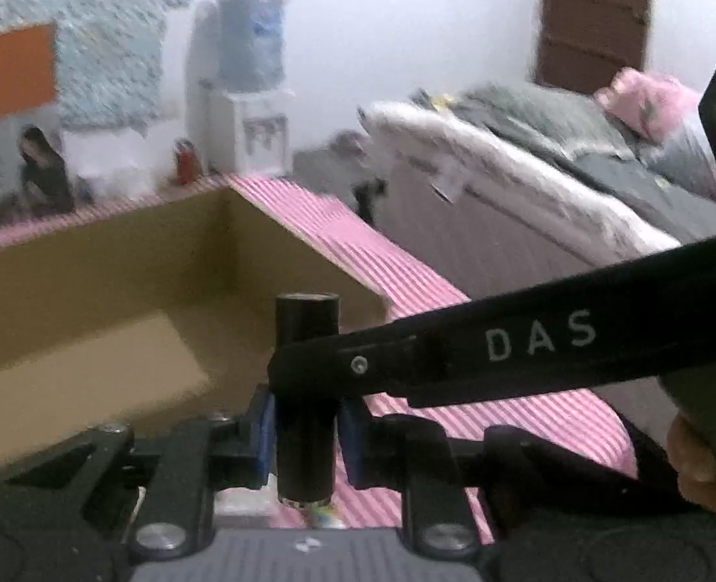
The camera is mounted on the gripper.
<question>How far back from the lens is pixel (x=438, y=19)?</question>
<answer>2261 mm.</answer>
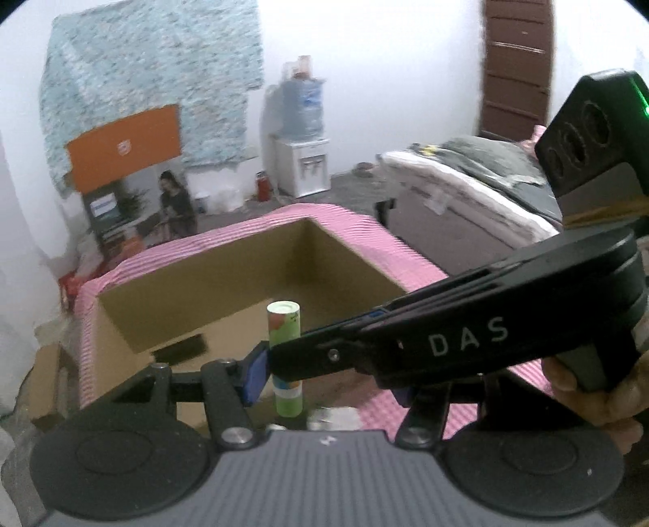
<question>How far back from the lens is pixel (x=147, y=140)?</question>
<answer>894 mm.</answer>
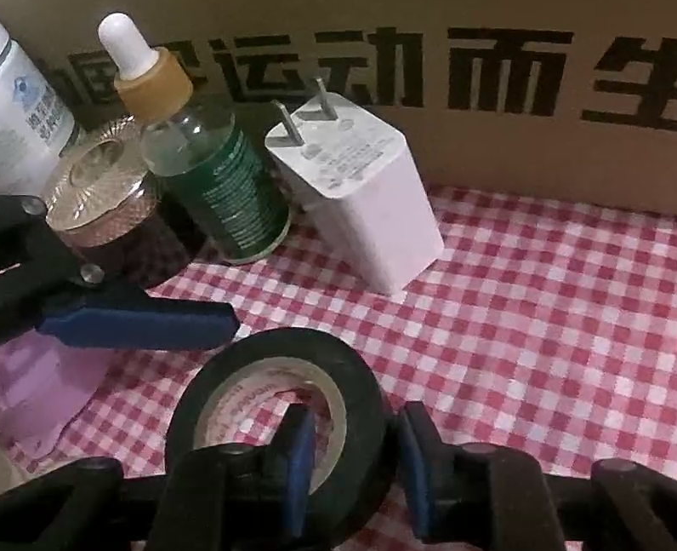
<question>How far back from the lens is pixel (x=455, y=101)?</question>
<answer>178 mm.</answer>
